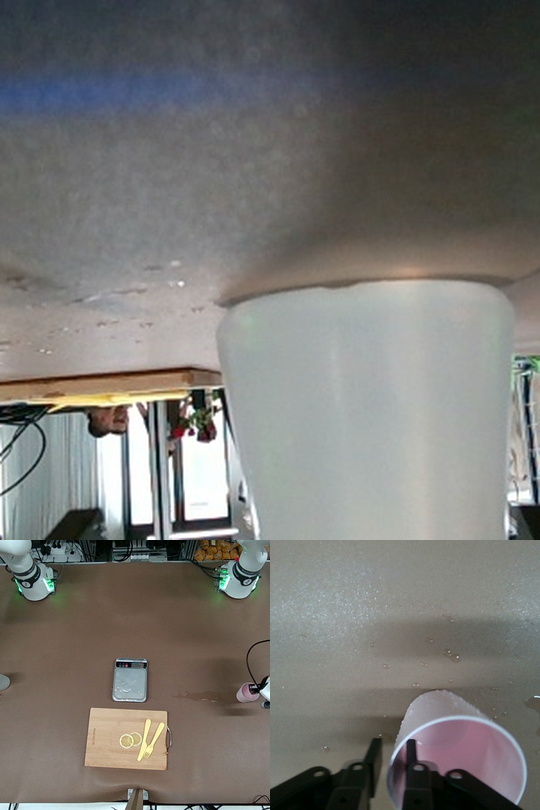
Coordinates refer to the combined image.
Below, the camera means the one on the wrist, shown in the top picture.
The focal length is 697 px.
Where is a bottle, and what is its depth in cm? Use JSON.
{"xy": [363, 474], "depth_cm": 13.8}
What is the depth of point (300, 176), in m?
0.073
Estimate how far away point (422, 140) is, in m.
0.065
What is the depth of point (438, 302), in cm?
14.6
